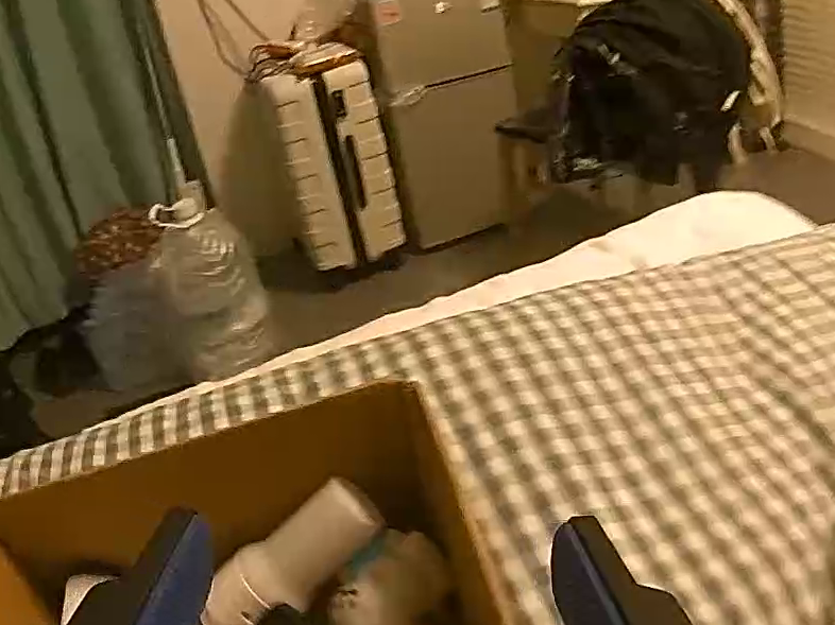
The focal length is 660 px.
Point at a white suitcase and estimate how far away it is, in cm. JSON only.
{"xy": [328, 117], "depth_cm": 160.8}
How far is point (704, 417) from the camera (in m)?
0.357
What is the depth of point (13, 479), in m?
0.399
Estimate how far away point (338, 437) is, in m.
0.277
